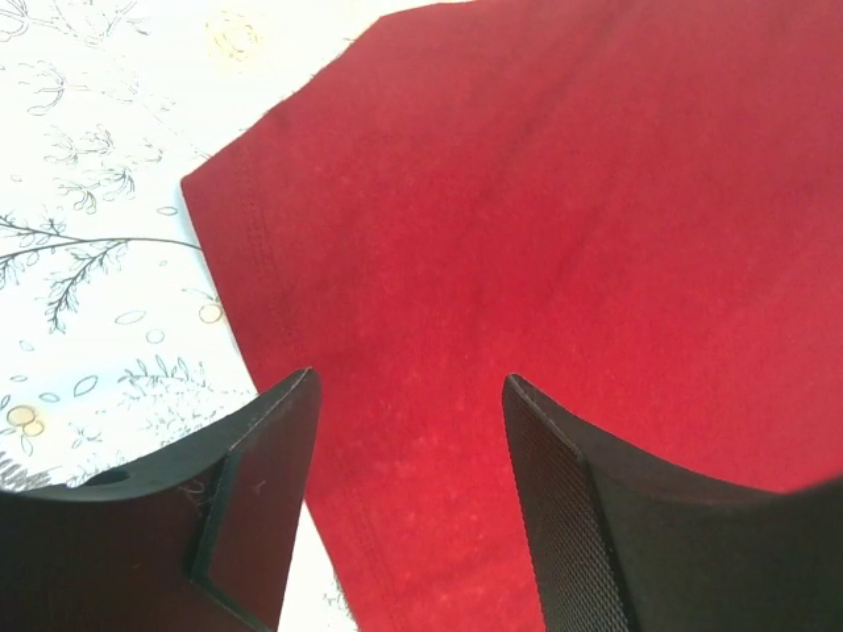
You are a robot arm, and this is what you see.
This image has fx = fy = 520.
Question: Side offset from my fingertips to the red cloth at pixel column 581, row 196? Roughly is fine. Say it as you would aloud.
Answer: right by eight centimetres

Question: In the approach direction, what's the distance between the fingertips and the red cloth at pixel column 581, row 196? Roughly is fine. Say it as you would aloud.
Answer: twelve centimetres

